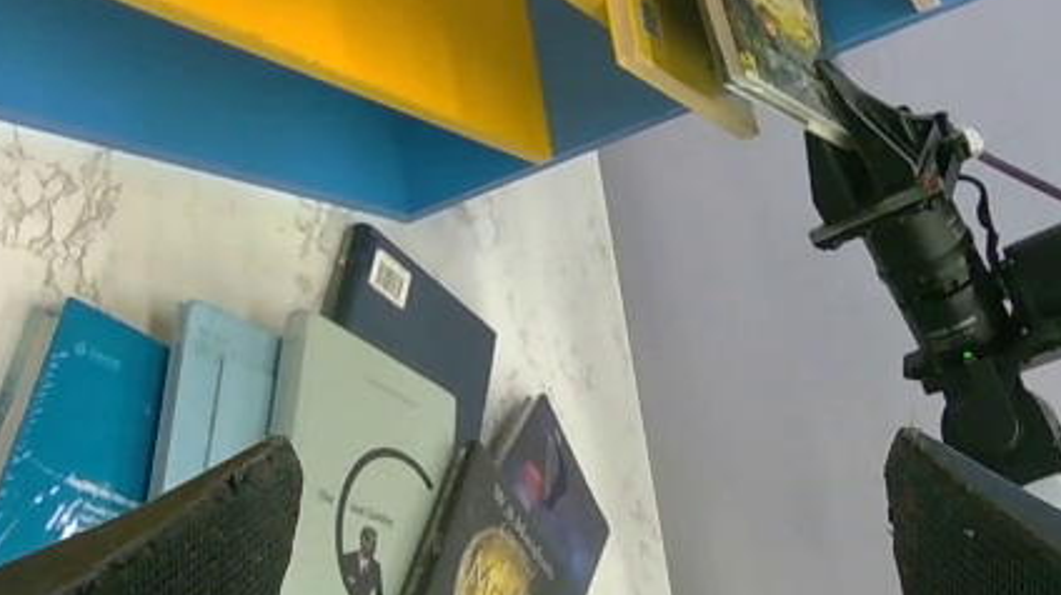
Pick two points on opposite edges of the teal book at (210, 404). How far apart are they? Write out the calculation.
Real size ~ 5.8 cm
Edges: (163, 396), (269, 415)
Size in pixels = sqrt((269 - 163)**2 + (415 - 396)**2) = 108 px
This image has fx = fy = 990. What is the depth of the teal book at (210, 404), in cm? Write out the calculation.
Distance from the camera = focal length * real size / size in pixels = 990 * 5.8 / 108 = 53.2 cm
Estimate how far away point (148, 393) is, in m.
0.490
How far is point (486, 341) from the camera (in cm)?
76.1
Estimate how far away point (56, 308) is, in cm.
48.9
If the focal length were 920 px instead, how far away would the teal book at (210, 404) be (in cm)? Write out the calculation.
Distance from the camera = focal length * real size / size in pixels = 920 * 5.8 / 108 = 49.4 cm
